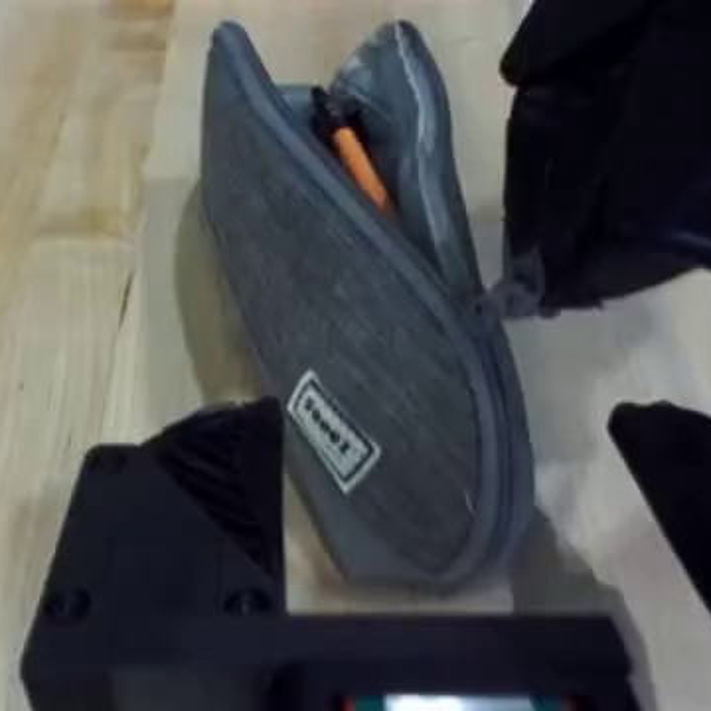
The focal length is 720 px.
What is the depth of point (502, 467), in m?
0.202
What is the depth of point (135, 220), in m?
0.337
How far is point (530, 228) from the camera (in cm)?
20.2
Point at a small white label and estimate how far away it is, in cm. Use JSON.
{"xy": [346, 451], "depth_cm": 23.2}
